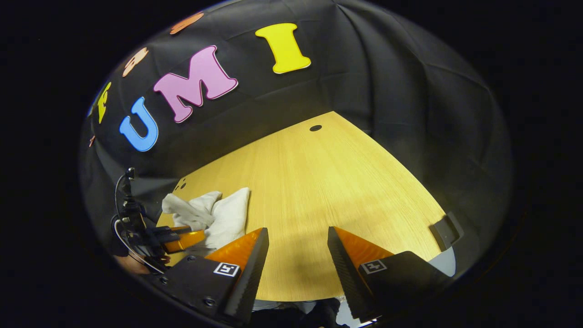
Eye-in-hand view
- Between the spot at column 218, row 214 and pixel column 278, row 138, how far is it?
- 45.2 cm
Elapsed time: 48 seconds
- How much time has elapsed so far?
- 48 seconds
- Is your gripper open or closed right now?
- My gripper is open.
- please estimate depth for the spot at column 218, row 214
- 36.7 cm
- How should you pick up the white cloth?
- Pinch a raised fold and lift gently.
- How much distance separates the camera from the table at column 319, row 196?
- 32.8 cm
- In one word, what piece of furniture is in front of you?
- Table
